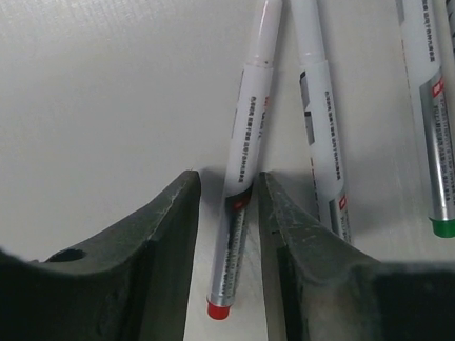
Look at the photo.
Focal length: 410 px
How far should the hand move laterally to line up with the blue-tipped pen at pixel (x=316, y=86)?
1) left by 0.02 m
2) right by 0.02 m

2

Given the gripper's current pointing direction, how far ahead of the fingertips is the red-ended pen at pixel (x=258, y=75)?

0.02 m

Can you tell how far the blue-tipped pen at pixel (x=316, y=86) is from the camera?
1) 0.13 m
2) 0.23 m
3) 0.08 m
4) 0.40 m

1

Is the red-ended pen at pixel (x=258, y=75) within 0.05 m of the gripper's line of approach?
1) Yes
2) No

1

